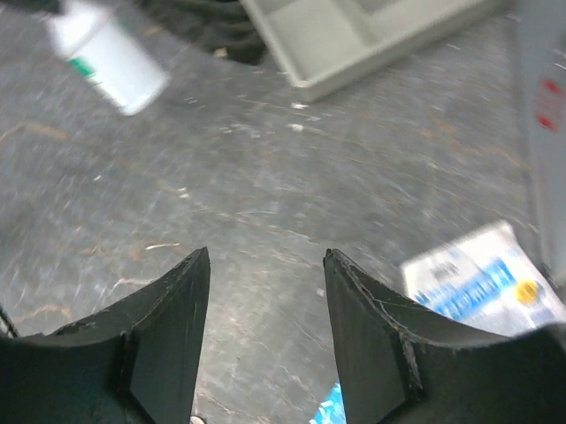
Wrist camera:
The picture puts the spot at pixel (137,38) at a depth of 47 centimeters.
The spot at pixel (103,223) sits 38 centimeters from the camera.
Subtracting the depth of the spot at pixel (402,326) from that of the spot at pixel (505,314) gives 19 centimeters.
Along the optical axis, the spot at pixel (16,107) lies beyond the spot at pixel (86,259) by 10 centimeters.
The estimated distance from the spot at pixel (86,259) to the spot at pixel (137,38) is 28 centimeters.
